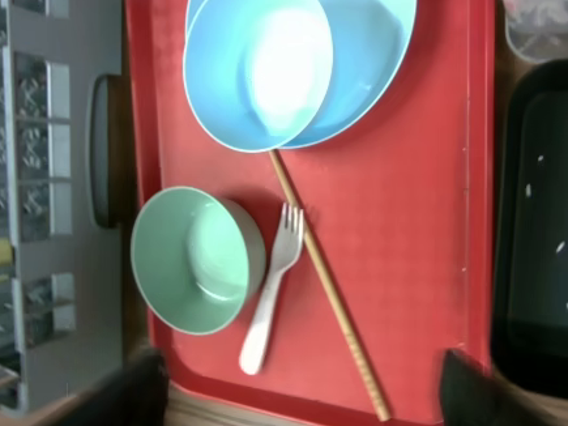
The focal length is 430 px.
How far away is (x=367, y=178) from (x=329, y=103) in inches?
2.38

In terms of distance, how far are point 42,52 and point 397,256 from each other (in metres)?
0.327

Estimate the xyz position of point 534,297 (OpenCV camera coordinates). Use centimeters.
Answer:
(16.2, 5.4, 26.4)

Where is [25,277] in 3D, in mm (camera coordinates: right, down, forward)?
(-218, 55, 365)

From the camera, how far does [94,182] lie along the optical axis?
0.413m

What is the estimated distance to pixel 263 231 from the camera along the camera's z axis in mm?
357

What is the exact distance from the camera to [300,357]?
13.94 inches

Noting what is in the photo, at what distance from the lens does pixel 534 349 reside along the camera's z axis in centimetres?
26.8

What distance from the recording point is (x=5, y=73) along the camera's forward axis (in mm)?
335

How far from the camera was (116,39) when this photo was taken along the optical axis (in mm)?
406

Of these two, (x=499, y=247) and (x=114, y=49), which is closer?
(x=499, y=247)

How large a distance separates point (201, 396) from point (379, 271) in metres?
0.209

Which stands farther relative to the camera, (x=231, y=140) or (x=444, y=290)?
(x=231, y=140)

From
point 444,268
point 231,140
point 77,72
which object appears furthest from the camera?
point 77,72

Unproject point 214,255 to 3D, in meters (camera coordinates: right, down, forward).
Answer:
(-0.061, 0.038, 0.381)

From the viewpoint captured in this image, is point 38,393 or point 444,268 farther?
point 38,393

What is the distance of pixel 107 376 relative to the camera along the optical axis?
17.67 inches

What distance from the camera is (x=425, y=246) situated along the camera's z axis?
0.967 ft

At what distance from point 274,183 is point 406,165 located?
10.8cm

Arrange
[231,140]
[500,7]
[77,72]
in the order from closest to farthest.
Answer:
[500,7] < [231,140] < [77,72]

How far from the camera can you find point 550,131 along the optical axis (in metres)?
0.250

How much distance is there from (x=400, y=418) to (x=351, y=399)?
3.9 cm

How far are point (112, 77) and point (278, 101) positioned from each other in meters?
0.184
